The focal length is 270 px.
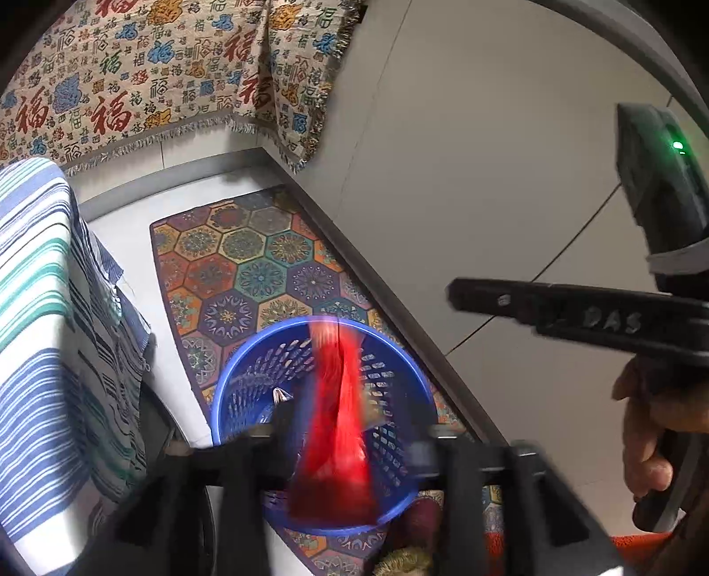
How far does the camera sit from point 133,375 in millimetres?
311

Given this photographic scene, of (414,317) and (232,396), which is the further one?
(414,317)

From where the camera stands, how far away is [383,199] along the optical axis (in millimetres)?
490

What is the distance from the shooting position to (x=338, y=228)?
25.53 inches

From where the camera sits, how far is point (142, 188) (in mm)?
622

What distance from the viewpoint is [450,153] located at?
33.9cm

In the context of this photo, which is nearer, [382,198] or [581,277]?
[581,277]

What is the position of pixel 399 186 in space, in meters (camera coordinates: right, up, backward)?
(0.086, 0.213, -0.447)

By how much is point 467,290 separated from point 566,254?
0.26 meters

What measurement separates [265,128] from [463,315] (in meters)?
0.72

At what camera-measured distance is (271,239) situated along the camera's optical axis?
709mm

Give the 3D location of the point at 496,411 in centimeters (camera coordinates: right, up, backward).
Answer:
(28.6, -20.6, -45.1)

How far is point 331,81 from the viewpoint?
43.4 cm

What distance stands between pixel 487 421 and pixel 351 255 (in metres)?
0.50

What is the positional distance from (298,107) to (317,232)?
368 mm

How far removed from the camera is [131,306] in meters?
0.36

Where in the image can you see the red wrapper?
(336, 411)
